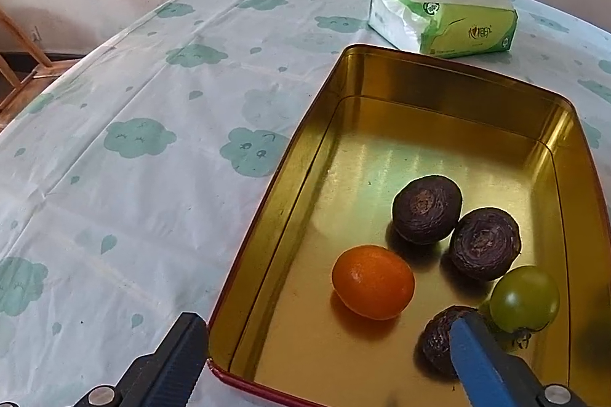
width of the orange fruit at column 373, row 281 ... 3.9 centimetres
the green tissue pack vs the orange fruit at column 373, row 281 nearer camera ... The orange fruit
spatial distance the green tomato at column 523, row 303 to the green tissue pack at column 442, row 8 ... 27.0 centimetres
